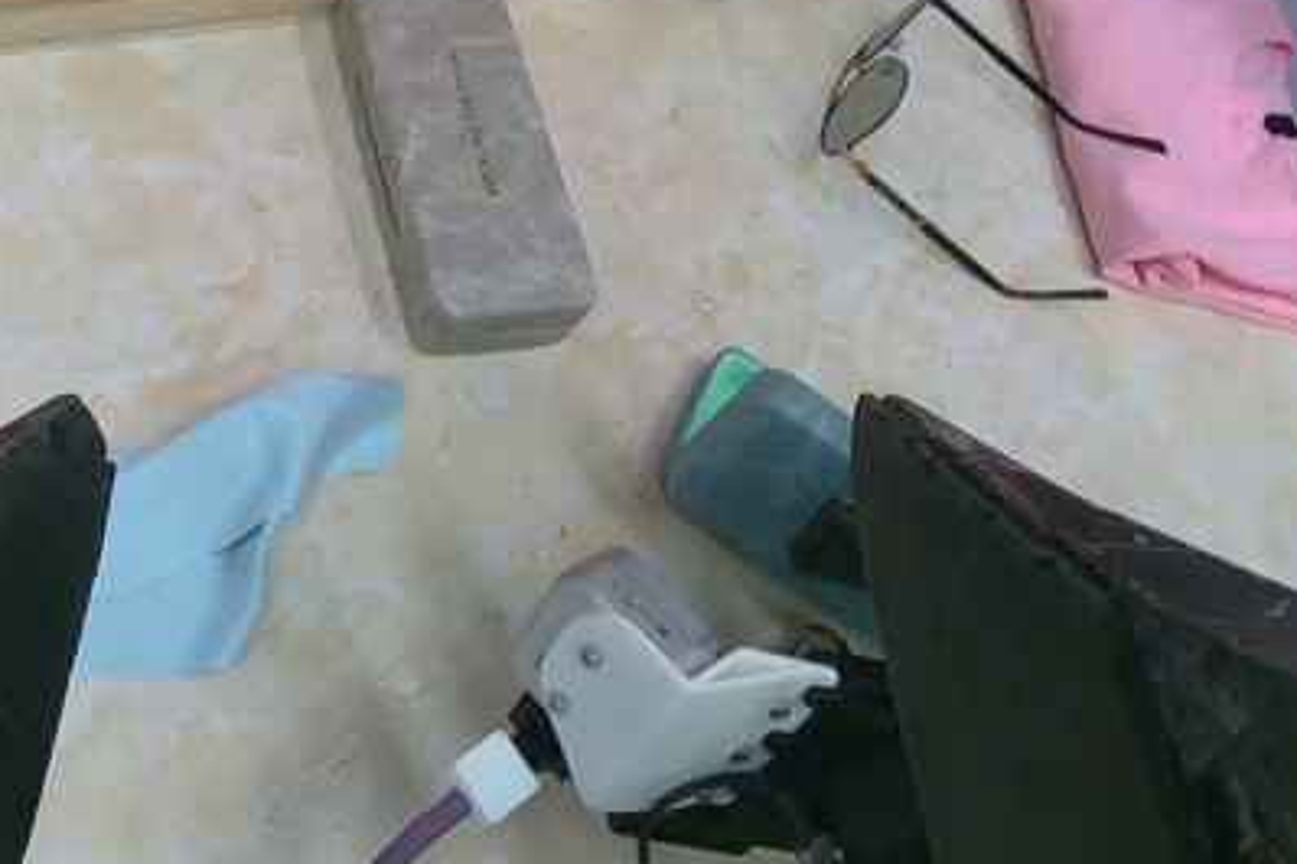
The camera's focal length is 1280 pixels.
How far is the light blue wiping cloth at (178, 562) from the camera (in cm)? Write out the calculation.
Actual size ≈ 11.7 cm
Edge pixels: (92, 673), (325, 376)
Size in the image = sqrt((325 - 92)^2 + (673 - 376)^2) = 377 px
Depth = focal length * actual size / size in the image = 1280 * 11.7 / 377 = 39.7 cm
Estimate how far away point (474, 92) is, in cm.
50.0
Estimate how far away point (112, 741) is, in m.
0.373
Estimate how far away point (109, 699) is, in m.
0.379
